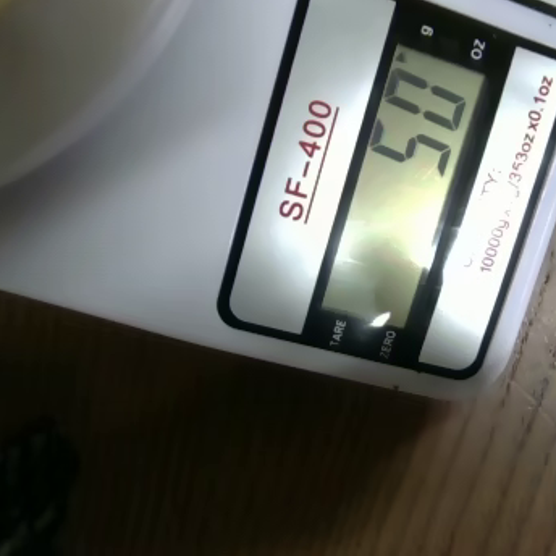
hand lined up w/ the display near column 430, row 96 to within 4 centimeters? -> no
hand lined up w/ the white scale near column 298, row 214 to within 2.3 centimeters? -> no
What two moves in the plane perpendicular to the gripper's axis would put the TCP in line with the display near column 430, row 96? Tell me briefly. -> It's 2 centimeters right and 6 centimeters up.
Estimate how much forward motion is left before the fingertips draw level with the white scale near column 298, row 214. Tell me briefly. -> About 2 centimeters along the axis.
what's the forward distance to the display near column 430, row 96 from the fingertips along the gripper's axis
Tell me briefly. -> Approximately 3 centimeters.
